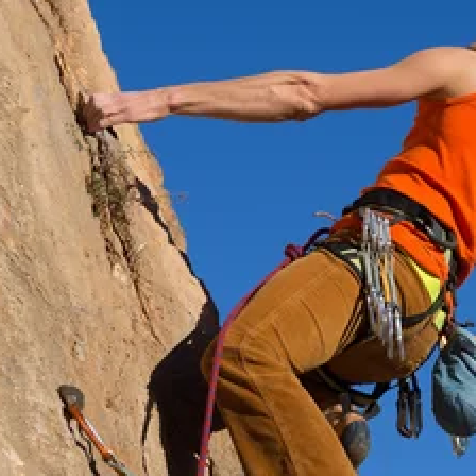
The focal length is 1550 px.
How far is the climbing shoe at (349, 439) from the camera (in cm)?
635.2
